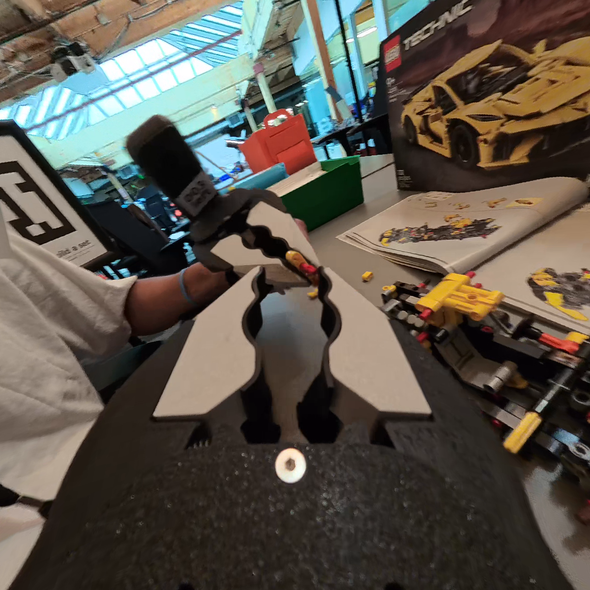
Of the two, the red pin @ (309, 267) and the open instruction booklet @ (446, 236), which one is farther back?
open instruction booklet
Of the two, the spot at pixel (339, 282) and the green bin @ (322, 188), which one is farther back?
green bin @ (322, 188)
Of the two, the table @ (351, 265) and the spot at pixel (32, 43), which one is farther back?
spot at pixel (32, 43)
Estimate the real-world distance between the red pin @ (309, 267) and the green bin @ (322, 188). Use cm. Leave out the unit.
43.4
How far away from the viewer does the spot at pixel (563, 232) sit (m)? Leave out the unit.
0.259
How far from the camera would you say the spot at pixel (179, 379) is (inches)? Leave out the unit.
2.8
